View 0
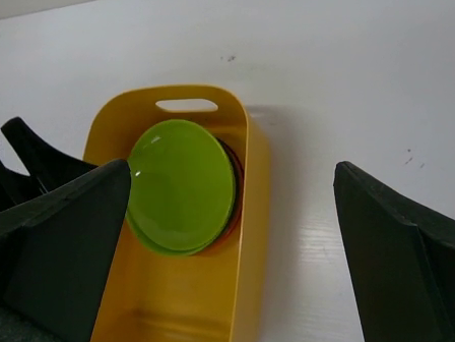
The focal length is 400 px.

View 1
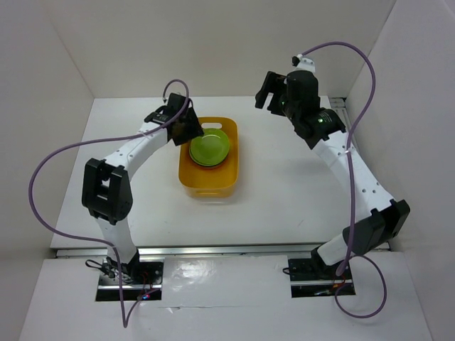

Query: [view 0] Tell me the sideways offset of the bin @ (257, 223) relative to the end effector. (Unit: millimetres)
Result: right: 18 mm
